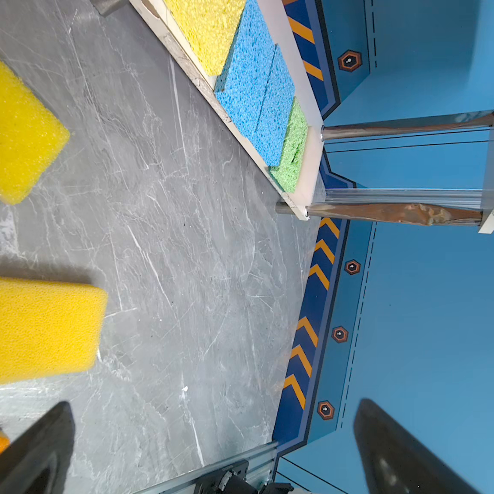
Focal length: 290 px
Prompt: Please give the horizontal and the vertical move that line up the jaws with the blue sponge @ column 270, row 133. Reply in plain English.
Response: In the wrist camera view, aligning the jaws with the blue sponge @ column 270, row 133 takes a move of 78 mm right and 49 mm up.

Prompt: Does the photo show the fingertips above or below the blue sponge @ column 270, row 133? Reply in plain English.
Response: The fingertips appear below the blue sponge @ column 270, row 133 in the photo.

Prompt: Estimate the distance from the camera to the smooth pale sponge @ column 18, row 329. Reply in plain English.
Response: The z-distance from the camera to the smooth pale sponge @ column 18, row 329 is 214 mm.

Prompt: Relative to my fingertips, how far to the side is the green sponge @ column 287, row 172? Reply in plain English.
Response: The left/right gap between the gripper fingers and the green sponge @ column 287, row 172 measures 115 mm right.

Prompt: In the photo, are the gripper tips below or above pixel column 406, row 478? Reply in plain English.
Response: In the photo, the gripper tips are above pixel column 406, row 478.

